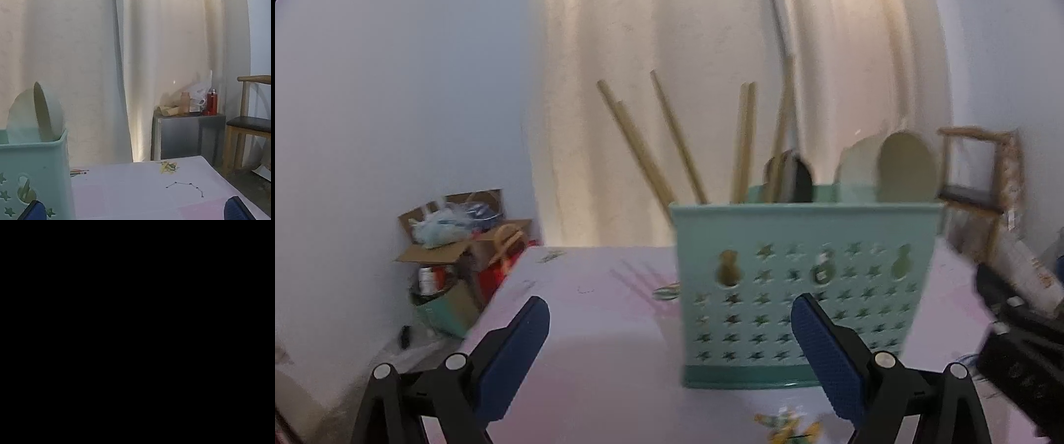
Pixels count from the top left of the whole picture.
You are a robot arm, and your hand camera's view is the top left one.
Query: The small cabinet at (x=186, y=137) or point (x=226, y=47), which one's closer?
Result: small cabinet at (x=186, y=137)
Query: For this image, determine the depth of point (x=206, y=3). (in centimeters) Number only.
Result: 162.5
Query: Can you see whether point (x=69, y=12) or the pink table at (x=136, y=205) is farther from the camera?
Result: point (x=69, y=12)
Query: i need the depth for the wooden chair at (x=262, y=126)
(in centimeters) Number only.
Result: 115.8
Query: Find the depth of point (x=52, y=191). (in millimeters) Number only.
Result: 134
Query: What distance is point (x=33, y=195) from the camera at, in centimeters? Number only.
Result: 13.2
